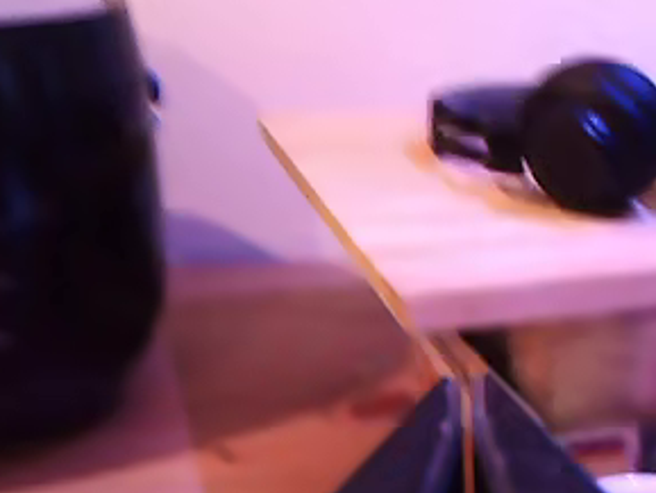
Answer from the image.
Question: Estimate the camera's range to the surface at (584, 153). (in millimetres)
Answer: 450mm

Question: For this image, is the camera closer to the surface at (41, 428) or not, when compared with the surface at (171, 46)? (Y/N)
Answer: Y

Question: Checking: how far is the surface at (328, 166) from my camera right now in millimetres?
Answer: 544mm

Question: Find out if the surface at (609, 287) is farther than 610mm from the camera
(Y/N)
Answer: N

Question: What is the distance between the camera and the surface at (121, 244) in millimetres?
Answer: 525mm

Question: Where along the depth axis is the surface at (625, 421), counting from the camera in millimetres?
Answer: 459mm

